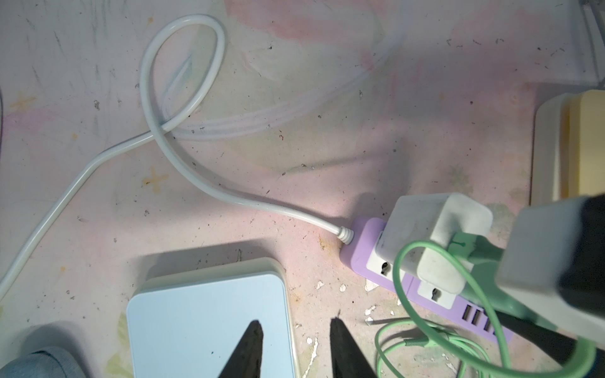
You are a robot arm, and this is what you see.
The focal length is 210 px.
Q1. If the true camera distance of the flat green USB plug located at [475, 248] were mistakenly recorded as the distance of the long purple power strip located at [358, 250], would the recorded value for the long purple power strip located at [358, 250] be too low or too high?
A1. too low

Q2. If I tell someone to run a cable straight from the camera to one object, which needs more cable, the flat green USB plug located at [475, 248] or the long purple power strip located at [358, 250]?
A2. the long purple power strip

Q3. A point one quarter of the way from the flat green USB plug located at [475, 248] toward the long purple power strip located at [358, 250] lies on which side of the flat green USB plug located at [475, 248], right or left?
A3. left

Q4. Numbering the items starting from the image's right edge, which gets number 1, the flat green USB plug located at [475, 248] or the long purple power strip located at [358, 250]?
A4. the flat green USB plug

